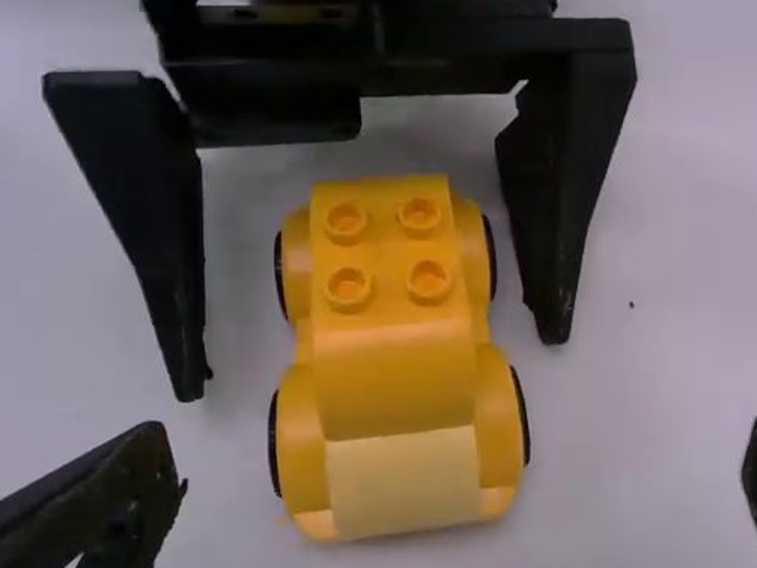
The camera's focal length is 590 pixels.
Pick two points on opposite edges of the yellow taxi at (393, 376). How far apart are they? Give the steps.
Actual size ~ 7.9 cm
Edge pixels: (378, 178), (405, 533)
Size in the image = sqrt((405 - 378)**2 + (533 - 178)**2) = 356 px
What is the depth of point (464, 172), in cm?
21.5
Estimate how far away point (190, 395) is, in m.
0.144
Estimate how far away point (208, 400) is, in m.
0.165
